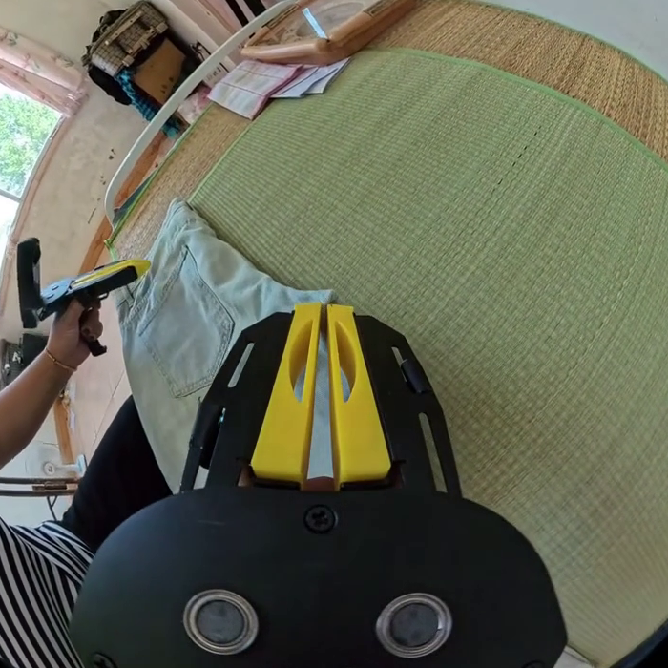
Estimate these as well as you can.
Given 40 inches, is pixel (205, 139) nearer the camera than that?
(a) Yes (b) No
(a) Yes
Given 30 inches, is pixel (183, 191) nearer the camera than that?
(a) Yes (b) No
(a) Yes
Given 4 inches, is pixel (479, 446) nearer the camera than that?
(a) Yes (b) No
(b) No
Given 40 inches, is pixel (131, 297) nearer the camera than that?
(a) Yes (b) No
(a) Yes
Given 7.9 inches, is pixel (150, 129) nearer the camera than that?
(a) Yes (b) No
(b) No
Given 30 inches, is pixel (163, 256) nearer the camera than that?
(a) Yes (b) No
(a) Yes
